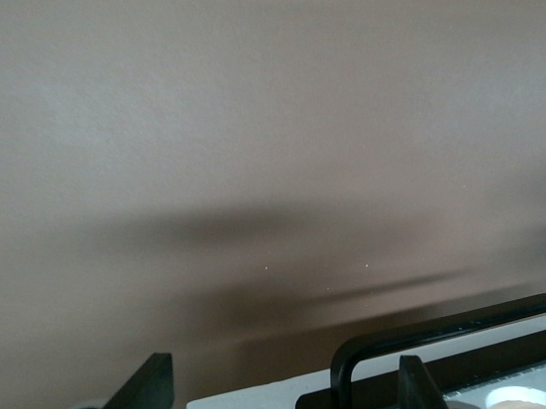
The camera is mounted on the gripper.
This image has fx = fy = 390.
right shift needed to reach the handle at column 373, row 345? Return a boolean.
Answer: true
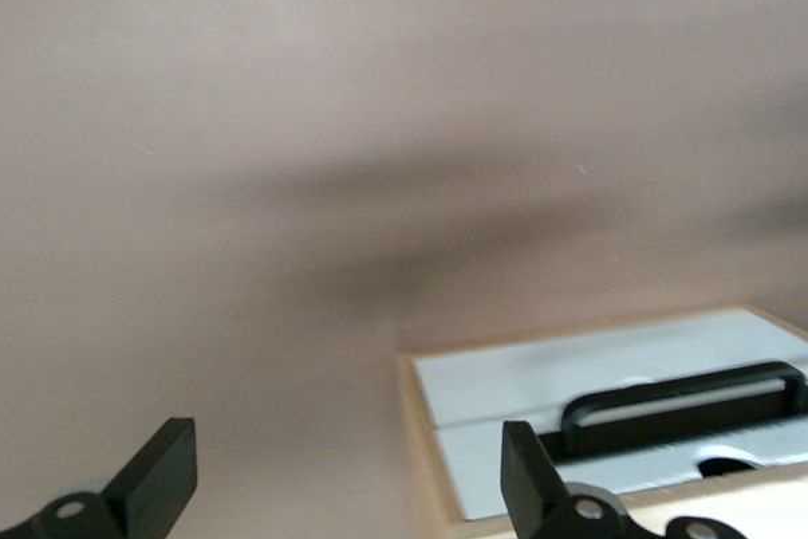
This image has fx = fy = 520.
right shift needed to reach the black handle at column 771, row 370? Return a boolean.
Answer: true
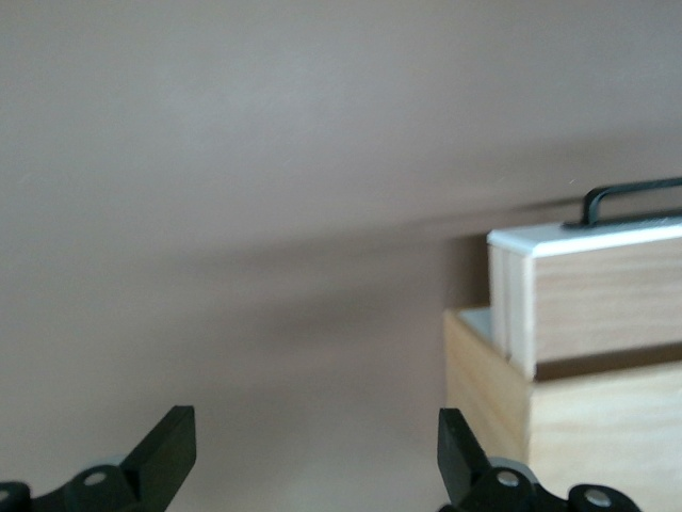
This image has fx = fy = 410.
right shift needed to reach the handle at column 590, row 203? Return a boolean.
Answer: true
